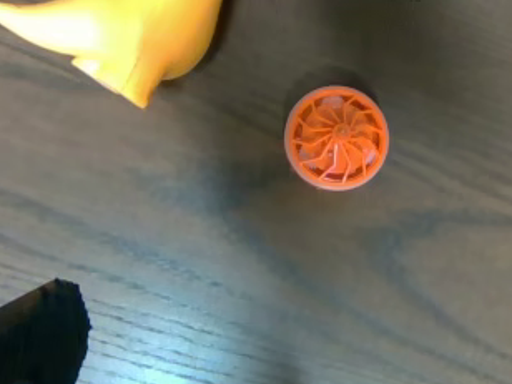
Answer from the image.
For a two-finger grasp, how wide is the orange disc? (in centimetres) Leave out the unit. -> 5.1
Next: the orange toy near (132,22) or the orange disc, which is closer to the camera? -> orange toy
